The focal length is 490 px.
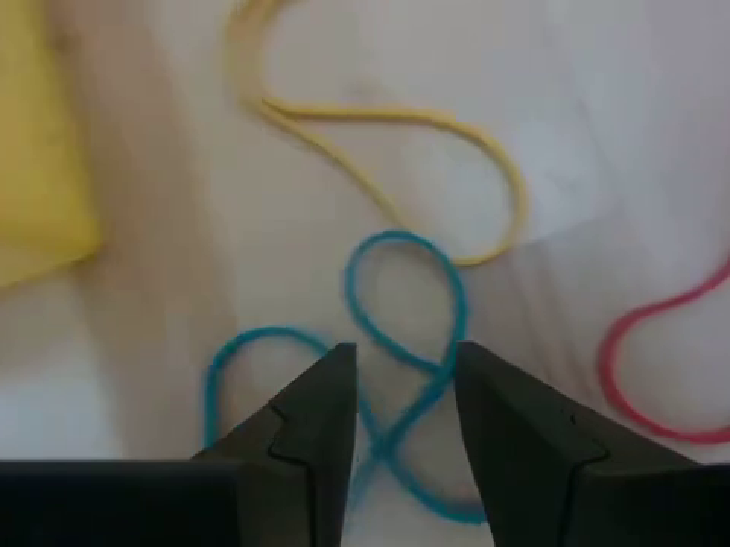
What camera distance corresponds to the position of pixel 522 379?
8.5 cm

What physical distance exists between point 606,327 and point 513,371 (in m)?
0.035

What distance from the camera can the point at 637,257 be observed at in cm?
11.2

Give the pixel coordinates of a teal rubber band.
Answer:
(397, 327)

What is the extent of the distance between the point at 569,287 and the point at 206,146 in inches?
3.65

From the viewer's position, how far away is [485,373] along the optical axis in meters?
0.088

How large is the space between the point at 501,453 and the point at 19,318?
11.6cm

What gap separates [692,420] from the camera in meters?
0.108

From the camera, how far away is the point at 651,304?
0.111 meters

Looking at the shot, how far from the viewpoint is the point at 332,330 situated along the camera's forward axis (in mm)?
115

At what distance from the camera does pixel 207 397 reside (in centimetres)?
11.5

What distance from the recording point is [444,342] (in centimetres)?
11.3

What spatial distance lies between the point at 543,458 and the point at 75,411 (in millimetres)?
107

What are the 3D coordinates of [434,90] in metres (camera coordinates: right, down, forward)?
(0.017, -0.044, 0.119)

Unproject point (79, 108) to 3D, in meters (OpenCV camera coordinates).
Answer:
(-0.073, -0.042, 0.125)
